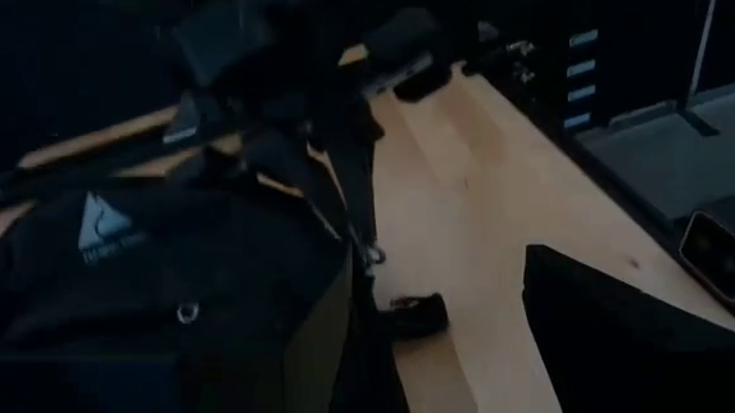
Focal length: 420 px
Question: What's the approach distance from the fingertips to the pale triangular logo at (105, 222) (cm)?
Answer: 13.5 cm.

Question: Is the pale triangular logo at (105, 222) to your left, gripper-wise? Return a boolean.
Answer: True

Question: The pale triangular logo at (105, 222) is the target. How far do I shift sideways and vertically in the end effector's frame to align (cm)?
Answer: Left: 18.6 cm / down: 5.3 cm.

